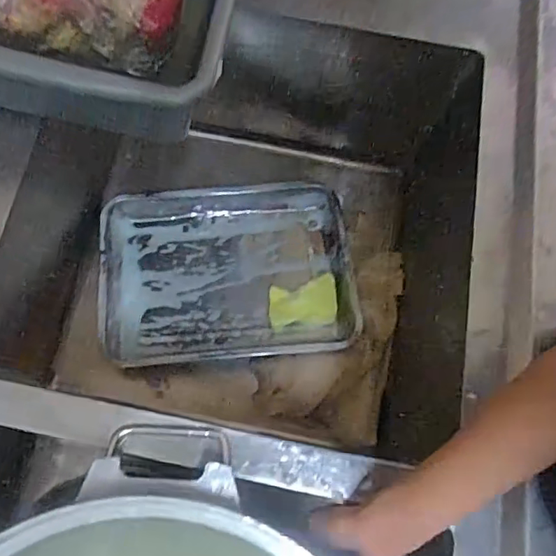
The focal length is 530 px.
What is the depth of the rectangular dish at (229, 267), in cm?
82.0
